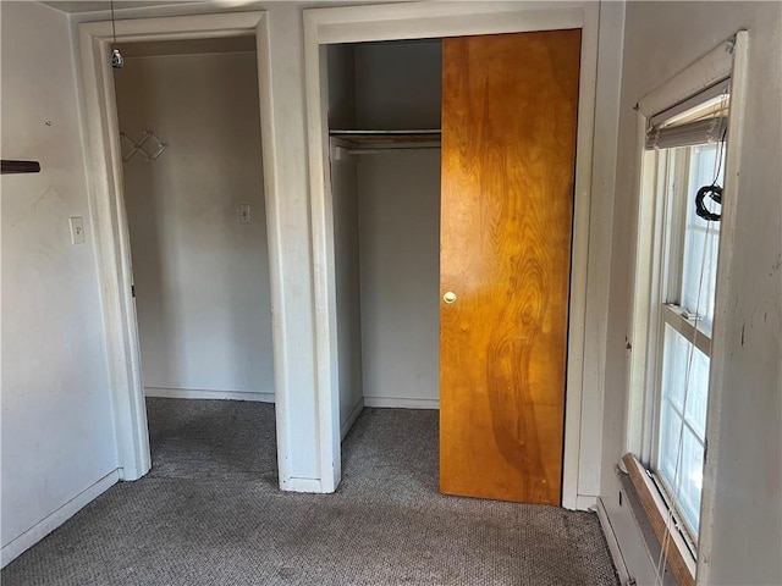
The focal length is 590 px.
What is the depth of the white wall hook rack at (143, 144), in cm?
369.1
